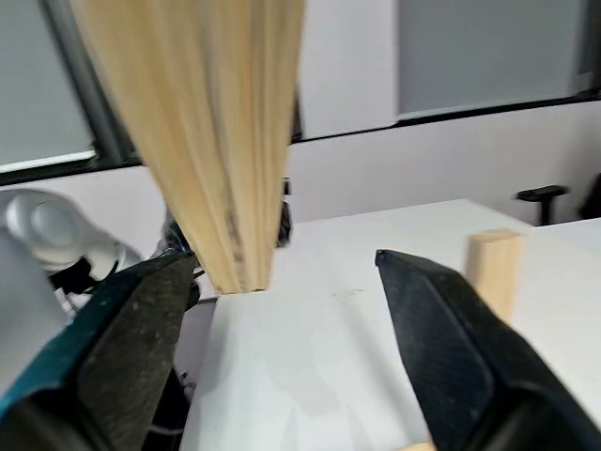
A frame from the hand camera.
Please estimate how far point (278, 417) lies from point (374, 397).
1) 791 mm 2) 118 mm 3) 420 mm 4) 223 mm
2)
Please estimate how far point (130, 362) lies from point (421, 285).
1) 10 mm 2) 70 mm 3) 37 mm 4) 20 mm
2)
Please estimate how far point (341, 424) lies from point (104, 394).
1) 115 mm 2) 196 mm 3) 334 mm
3)
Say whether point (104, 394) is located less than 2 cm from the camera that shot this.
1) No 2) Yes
1)
